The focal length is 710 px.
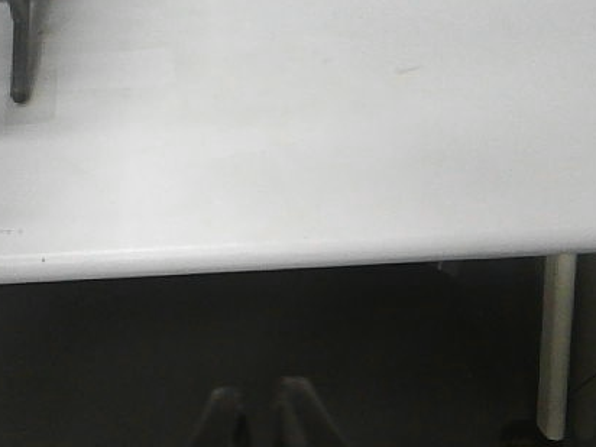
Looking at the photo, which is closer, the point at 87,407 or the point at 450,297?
the point at 87,407

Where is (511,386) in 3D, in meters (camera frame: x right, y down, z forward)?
(0.332, 0.256, 1.136)

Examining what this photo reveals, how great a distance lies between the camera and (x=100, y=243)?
0.40 metres

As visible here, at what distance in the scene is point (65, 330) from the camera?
1172mm

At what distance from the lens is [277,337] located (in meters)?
1.17

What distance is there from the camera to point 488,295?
1207 mm

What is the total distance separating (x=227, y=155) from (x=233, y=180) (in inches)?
0.70

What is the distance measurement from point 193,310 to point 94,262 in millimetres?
803

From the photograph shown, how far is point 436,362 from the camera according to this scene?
1.15m

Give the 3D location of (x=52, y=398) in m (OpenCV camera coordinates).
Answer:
(-0.395, 0.282, 1.124)

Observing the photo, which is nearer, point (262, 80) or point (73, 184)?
point (73, 184)

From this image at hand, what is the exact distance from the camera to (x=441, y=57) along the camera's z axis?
46.8 centimetres

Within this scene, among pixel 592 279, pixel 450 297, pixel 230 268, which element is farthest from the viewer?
pixel 450 297

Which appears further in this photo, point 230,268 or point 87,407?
point 87,407

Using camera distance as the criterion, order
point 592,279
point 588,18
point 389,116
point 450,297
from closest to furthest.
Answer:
point 389,116 < point 588,18 < point 592,279 < point 450,297

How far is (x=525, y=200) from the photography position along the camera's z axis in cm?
41.9

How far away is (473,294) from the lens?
3.966 ft

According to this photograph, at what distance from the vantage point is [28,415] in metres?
1.11

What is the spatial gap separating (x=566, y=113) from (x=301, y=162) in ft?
0.54

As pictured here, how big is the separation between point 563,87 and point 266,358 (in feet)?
2.58

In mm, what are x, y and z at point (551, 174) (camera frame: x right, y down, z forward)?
(147, -28, 428)

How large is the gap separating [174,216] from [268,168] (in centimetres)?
6.3

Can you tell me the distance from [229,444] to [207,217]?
0.32 m
